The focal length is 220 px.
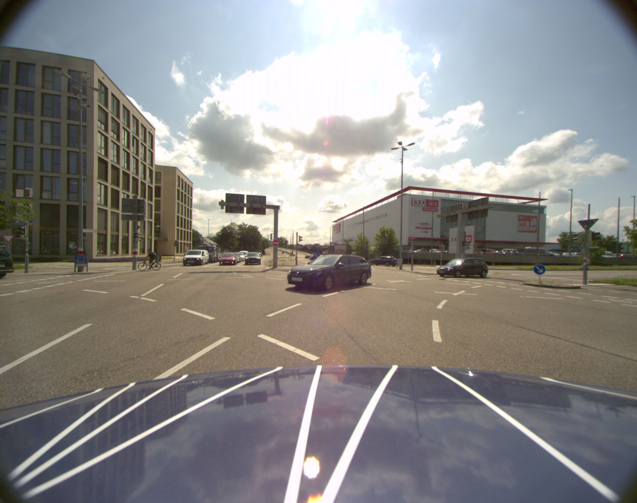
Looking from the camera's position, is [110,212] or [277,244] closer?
[277,244]

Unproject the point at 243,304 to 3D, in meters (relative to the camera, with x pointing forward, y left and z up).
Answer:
(7.08, 2.42, -1.60)

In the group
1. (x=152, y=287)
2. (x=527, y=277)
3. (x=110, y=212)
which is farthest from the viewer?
(x=110, y=212)

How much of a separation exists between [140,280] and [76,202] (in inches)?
1132

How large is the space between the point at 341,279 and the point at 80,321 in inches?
315

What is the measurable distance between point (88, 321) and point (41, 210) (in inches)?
1521

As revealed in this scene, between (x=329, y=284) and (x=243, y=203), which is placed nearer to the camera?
(x=329, y=284)

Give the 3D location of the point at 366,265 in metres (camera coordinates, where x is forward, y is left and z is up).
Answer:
(11.49, -2.39, -0.57)

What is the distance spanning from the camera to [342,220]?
206ft

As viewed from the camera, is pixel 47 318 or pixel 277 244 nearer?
pixel 47 318

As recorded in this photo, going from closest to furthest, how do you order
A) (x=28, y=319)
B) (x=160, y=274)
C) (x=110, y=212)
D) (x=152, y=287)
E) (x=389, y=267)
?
(x=28, y=319), (x=152, y=287), (x=160, y=274), (x=389, y=267), (x=110, y=212)

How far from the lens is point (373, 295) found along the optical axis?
872cm

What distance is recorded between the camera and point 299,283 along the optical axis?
28.4ft

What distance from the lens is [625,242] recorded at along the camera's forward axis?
4220 cm

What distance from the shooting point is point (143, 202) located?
62.9 feet

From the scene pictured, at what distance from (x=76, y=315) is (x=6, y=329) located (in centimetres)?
110

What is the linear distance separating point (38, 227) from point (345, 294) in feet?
137

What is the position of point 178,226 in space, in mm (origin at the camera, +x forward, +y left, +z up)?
(60255, 37963, 7518)

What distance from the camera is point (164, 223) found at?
2247 inches

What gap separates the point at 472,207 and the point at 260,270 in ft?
65.3

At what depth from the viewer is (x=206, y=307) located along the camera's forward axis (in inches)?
264

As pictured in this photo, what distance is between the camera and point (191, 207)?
70.1 meters

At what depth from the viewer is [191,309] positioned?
21.1ft
